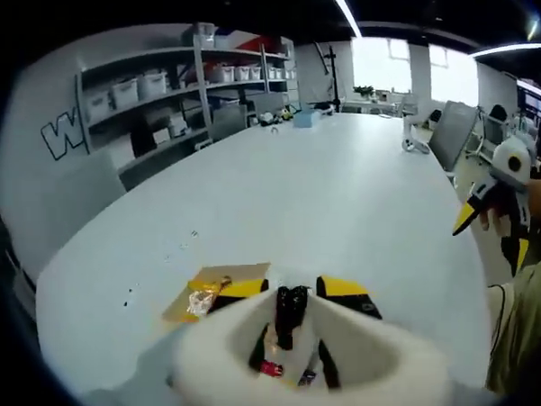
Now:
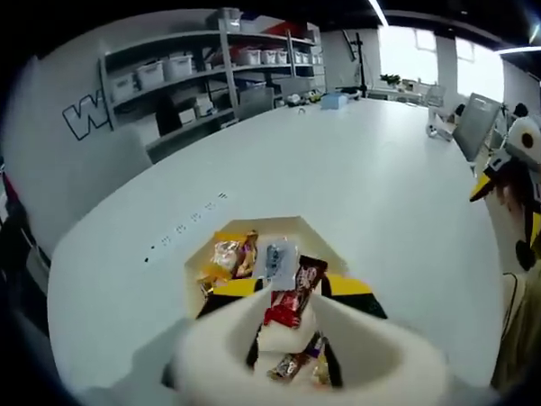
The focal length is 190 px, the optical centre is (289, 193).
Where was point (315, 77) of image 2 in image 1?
[288, 92]
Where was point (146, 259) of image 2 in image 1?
[125, 303]
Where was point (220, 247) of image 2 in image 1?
[194, 297]
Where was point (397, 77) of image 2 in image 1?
[370, 88]
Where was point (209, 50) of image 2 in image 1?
[183, 67]
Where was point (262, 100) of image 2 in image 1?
[236, 118]
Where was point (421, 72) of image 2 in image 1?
[395, 81]
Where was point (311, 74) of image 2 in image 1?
[285, 89]
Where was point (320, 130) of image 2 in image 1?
[294, 153]
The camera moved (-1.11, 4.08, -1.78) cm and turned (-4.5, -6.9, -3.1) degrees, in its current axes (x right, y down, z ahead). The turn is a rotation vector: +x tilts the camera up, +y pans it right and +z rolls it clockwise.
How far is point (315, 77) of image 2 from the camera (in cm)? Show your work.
Match in image 1: (288, 92)
Lens distortion: too large to triangulate
Estimated depth ≈ 386.2 cm
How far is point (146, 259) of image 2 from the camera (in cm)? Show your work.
Match in image 1: (125, 303)
Lens distortion: too large to triangulate
Estimated depth ≈ 27.2 cm
